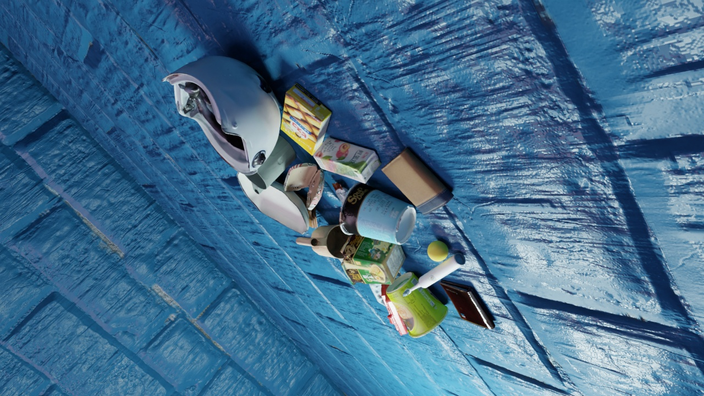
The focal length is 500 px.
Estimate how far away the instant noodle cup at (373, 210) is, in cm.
97.4
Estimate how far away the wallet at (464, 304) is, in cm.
110.1
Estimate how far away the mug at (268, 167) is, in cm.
115.0
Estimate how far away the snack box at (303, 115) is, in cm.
96.2
